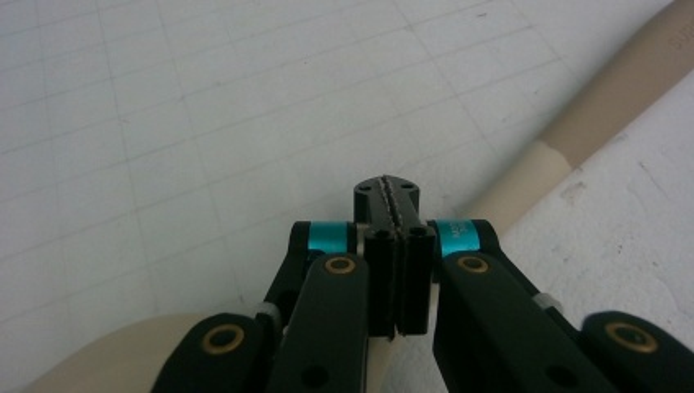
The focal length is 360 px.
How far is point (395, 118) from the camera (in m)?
0.126
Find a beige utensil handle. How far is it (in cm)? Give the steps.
Position in the image: (652, 61)
Opposite edges: (573, 102), (609, 138)
Span in the image = sqrt((609 - 573)^2 + (138 - 102)^2) = 51 px
Real span: about 1.7 cm
Distance = focal length * real span / span in the image = 360 * 1.7 / 51 = 12.0 cm
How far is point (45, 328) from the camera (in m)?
0.098
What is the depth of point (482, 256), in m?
0.071
